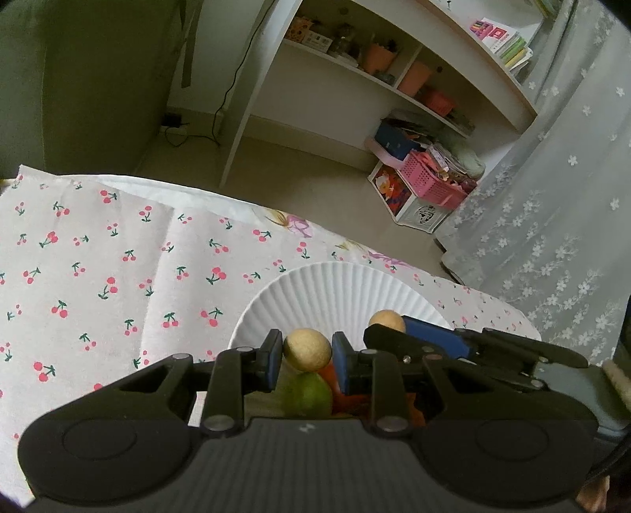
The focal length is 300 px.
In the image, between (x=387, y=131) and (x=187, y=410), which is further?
(x=387, y=131)

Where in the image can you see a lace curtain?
(560, 178)

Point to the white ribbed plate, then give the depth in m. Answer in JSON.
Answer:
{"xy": [316, 288], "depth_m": 0.207}

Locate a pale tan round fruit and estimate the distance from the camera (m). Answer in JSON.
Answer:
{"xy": [307, 348], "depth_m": 0.143}

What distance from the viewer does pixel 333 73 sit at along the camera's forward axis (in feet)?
3.102

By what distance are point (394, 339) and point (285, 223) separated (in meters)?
0.174

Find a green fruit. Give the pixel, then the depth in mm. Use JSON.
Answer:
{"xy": [310, 395], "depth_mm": 148}

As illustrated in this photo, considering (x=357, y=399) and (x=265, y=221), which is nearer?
(x=357, y=399)

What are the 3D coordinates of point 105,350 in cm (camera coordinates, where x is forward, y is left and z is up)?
(14.9, 12.7, -5.1)

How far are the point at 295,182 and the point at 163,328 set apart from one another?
91.9cm

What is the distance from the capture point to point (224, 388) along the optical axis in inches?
3.01

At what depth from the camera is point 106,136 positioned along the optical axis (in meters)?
0.317

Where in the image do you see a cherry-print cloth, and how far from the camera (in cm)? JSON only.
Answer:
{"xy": [99, 276], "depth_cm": 17.4}

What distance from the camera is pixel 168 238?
8.73 inches

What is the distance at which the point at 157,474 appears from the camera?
0.040 meters

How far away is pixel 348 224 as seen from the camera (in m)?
1.002

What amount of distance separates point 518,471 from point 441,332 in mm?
144

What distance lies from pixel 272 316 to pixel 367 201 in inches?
42.23

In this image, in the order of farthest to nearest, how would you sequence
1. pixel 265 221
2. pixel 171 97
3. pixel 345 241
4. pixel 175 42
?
1. pixel 171 97
2. pixel 175 42
3. pixel 345 241
4. pixel 265 221

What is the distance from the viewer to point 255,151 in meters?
1.029

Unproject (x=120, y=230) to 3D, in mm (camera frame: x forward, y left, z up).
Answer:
(203, 152, 32)

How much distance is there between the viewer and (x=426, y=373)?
0.288 feet
